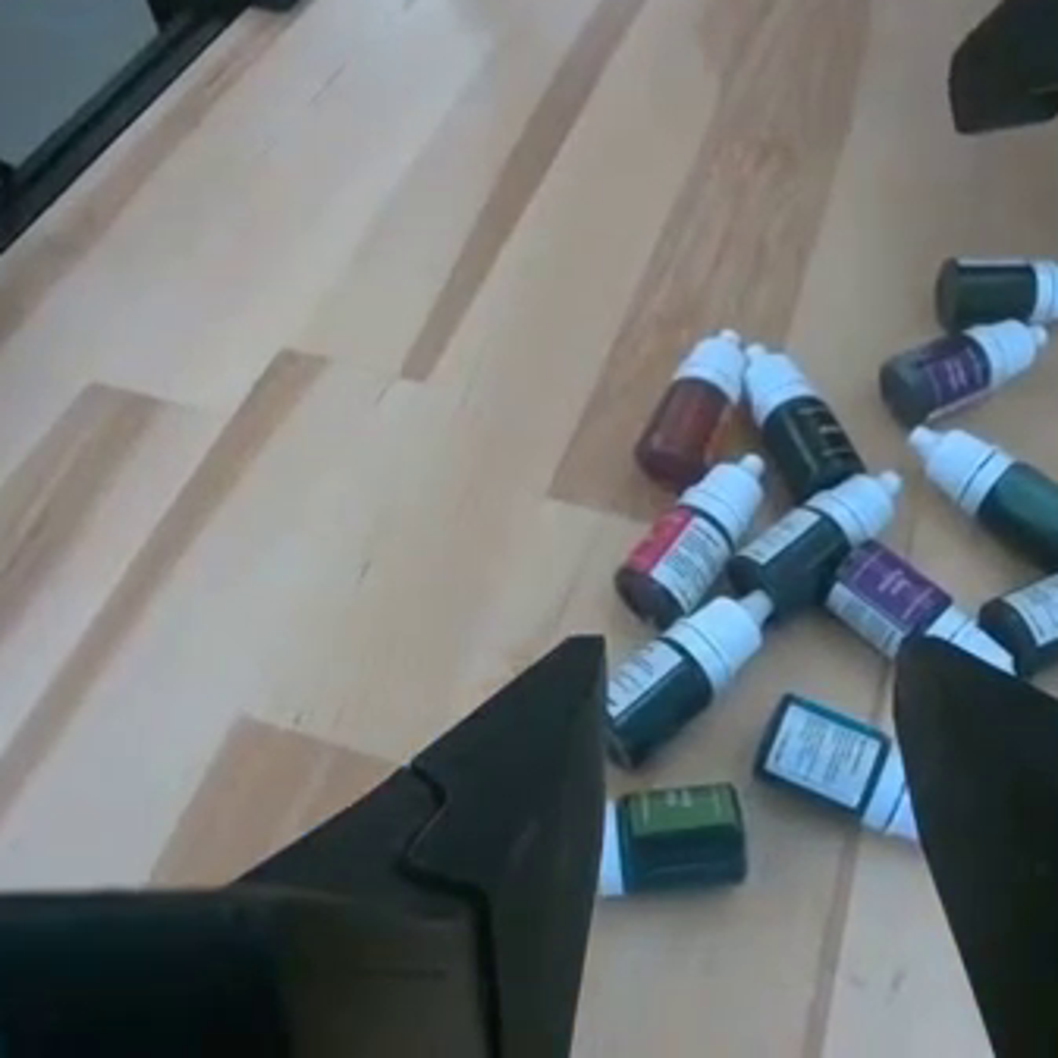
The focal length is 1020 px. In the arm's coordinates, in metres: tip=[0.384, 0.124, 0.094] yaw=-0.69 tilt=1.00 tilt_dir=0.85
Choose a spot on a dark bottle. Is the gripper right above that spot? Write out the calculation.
Dark bottle: at (811, 447)
Spot straight below the gripper: (682, 933)
Error right in the picture ~ 0.032 m
Error up in the picture ~ 0.108 m
Picture right, in the arm's axes = (cos(yaw), sin(yaw)) = (cos(-0.69), sin(-0.69)) = (0.771, -0.637)
Picture up, in the arm's axes = (-sin(yaw), cos(yaw)) = (0.637, 0.771)
Move = error right * picture right + error up * picture up = 0.032 * (0.771, -0.637) + 0.108 * (0.637, 0.771) = (0.093, 0.063) m
Goal = tip + move = (0.384, 0.124) + (0.093, 0.063) = (0.477, 0.187) m
Length of the move = sqrt(0.093**2 + 0.063**2) = 0.112 m
Lined up (within 0.02 m)? 0.112 >= 0.02, so no
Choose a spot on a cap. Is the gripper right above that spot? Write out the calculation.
Cap: at (711, 365)
Spot straight below the gripper: (682, 933)
Error right in the picture ~ 0.007 m
Error up in the picture ~ 0.133 m
Picture right, in the arm's axes = (cos(yaw), sin(yaw)) = (cos(-0.69), sin(-0.69)) = (0.771, -0.637)
Picture up, in the arm's axes = (-sin(yaw), cos(yaw)) = (0.637, 0.771)
Move = error right * picture right + error up * picture up = 0.007 * (0.771, -0.637) + 0.133 * (0.637, 0.771) = (0.090, 0.098) m
Goal = tip + move = (0.384, 0.124) + (0.090, 0.098) = (0.474, 0.222) m
Length of the move = sqrt(0.090**2 + 0.098**2) = 0.133 m
Lined up (within 0.02 m)? 0.133 >= 0.02, so no
